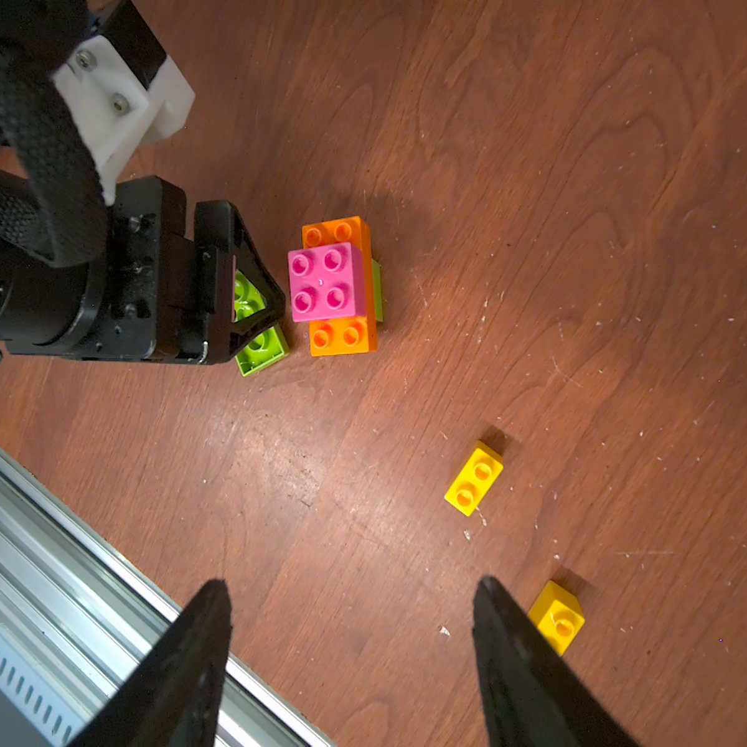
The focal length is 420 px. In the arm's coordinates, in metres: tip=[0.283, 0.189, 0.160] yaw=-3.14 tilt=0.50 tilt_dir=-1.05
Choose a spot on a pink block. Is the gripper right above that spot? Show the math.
Pink block: at (335, 285)
Spot straight below the gripper: (425, 452)
Error right in the picture ≈ -0.036 m
Error up in the picture ≈ 0.082 m
Picture right, in the arm's axes = (cos(yaw), sin(yaw)) = (cos(-3.14), sin(-3.14)) = (-1.000, -0.002)
Picture up, in the arm's axes = (-sin(yaw), cos(yaw)) = (0.002, -1.000)
Move = error right × picture right + error up × picture up = -0.036 × (-1.000, -0.002) + 0.082 × (0.002, -1.000) = (0.036, -0.082) m
Goal = tip + move = (0.283, 0.189) + (0.036, -0.082) = (0.319, 0.107) m
Distance to move = √(0.036² + (-0.082)²) = 0.090 m
Lined up (within 0.02 m)? 0.090 ≥ 0.02, so no
